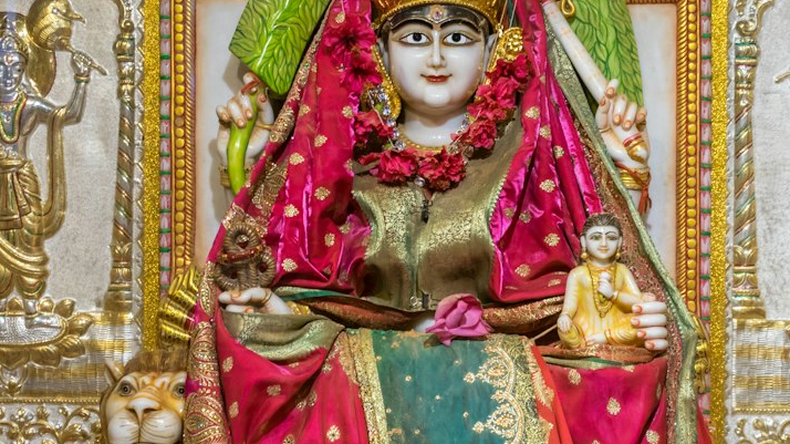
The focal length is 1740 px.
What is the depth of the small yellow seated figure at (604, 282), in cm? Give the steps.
Edges: (603, 212), (598, 349)
True span ≈ 36.3 cm
Span in pixels = √((603 - 598)² + (349 - 212)²) = 137 px
Depth = focal length · true span / span in pixels = 1740 · 36.3 / 137 = 461.0 cm
